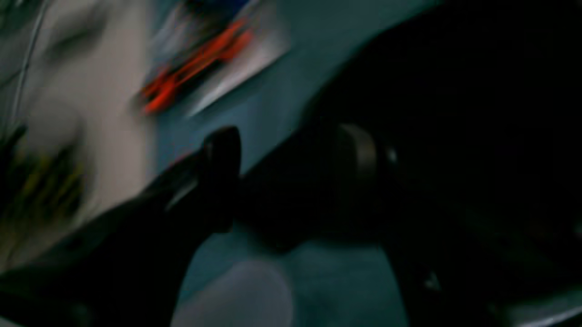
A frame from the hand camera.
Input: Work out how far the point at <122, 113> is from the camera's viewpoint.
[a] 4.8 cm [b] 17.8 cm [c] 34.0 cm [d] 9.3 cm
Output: [c] 34.0 cm
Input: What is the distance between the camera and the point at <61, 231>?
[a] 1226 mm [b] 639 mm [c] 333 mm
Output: [c] 333 mm
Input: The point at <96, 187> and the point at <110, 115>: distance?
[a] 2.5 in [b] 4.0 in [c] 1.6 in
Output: [b] 4.0 in
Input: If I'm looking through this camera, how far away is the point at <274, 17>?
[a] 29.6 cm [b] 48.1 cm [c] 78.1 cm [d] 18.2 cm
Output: [a] 29.6 cm
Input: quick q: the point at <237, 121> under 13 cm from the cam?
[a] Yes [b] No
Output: [b] No
